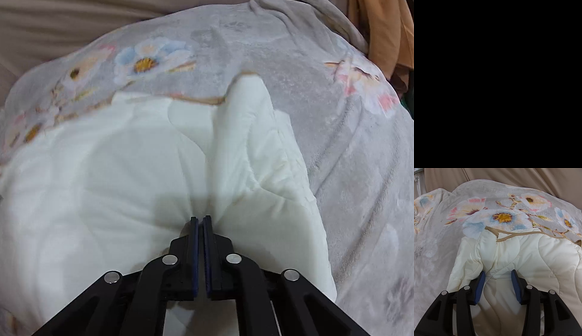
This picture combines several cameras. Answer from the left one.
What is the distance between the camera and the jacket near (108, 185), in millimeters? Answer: 133
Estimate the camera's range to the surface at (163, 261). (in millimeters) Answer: 72
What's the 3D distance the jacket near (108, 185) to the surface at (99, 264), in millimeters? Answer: 63
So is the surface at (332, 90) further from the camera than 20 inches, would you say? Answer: No
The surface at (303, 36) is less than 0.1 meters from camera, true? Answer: No
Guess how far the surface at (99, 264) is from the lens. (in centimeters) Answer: 10.9
